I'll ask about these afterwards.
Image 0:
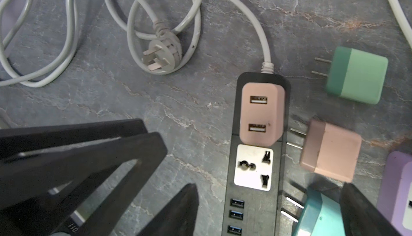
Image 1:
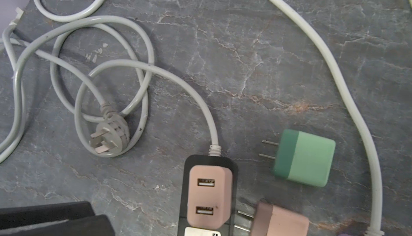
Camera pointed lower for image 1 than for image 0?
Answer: No
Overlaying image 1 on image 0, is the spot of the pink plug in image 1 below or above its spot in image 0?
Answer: Below
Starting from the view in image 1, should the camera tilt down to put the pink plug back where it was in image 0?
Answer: Yes
